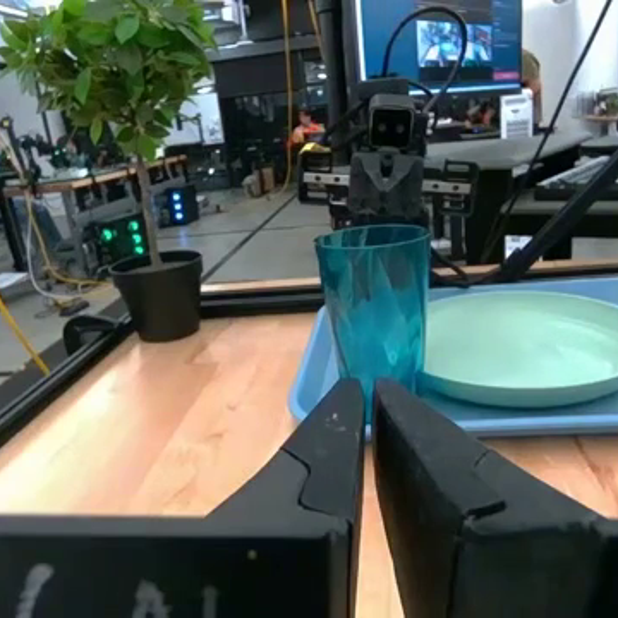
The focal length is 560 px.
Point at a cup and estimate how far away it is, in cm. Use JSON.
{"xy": [373, 256], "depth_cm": 39.6}
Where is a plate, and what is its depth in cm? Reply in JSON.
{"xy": [526, 349], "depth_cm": 56.6}
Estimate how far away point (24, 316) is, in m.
4.02
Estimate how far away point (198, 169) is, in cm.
607.0
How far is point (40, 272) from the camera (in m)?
4.85
